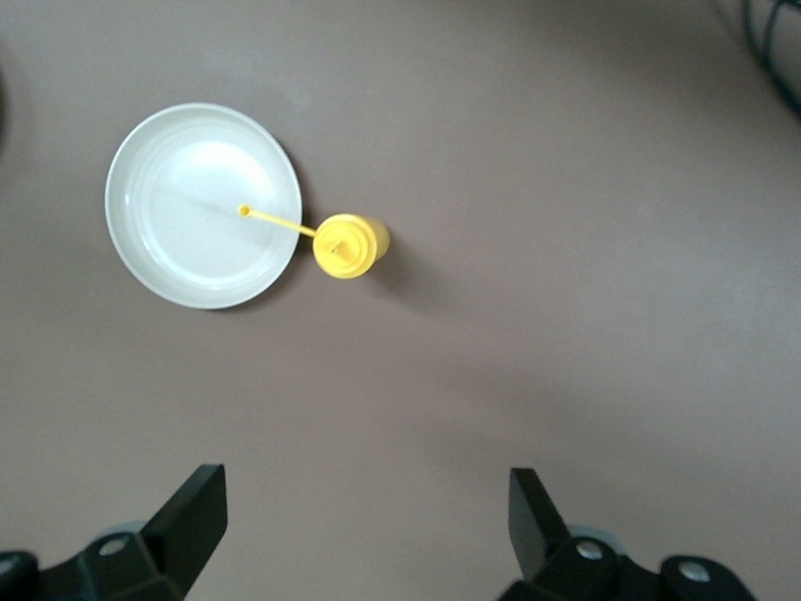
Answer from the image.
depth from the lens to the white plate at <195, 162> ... 488 mm
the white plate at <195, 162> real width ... 197 mm
